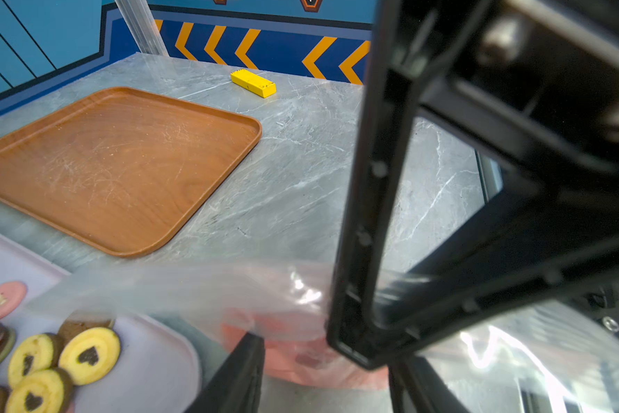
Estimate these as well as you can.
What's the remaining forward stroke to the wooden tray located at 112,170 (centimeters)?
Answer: 20.3 cm
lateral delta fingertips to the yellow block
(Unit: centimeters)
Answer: 14.4 cm to the left
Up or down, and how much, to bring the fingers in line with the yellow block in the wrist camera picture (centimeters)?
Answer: 8.1 cm up
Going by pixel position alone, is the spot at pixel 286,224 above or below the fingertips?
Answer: above
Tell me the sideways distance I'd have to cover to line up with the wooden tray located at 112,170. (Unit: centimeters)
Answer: 25.6 cm to the left
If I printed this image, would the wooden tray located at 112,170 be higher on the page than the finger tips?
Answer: yes
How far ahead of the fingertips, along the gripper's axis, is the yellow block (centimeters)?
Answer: 39.7 cm
